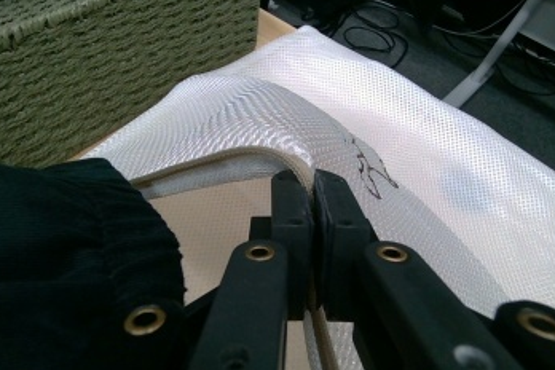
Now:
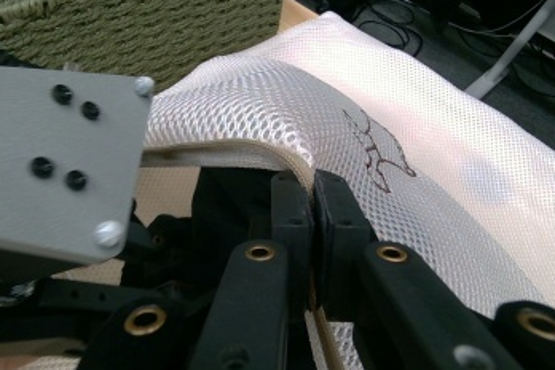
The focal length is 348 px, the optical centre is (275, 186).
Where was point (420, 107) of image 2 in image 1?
[398, 118]
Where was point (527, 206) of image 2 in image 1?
[506, 213]
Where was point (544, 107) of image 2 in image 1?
[530, 105]
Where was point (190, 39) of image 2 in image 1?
[165, 60]
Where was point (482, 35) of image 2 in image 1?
[466, 37]
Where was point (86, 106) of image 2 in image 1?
moved
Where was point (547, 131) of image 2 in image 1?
[534, 129]
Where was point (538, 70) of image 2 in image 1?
[522, 69]
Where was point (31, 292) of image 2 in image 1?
moved
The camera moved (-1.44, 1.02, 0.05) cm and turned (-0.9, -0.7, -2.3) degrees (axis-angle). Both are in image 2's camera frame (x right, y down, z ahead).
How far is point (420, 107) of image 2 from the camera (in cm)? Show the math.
Match in image 1: (398, 118)
Lens distortion: small
Without the rotation = (398, 118) rotated by (0.9, 0.7, 2.3) degrees = (406, 117)
Shift in x = 406 − 420 = -14 px
Pixels from centre = 406 − 275 = 131 px
Depth = (focal length × move right − pixels from centre × move ahead) ÷ shift = (348 × (-1.44) − 131 × 0.05) ÷ (-14) = (-501.12 − 6.55) ÷ (-14) = -507.67 ÷ (-14) = 36.3 cm
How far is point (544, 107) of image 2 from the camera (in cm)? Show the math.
Match in image 1: (530, 105)
Lens distortion: small
Without the rotation = (530, 105) rotated by (0.9, 0.7, 2.3) degrees = (541, 109)
Shift in x = 541 − 544 = -3 px, too small to triangulate
Estimated depth ≈ 137.1 cm
